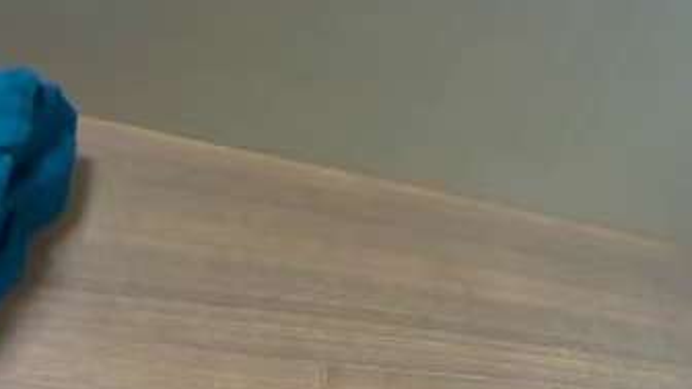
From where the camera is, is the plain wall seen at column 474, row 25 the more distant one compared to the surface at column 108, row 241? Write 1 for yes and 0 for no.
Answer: 1
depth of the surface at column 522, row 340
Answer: 45.4 centimeters
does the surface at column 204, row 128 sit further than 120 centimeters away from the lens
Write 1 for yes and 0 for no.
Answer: 0
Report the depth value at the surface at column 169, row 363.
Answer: 35.1 centimeters
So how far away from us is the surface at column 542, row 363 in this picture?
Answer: 43.4 centimeters
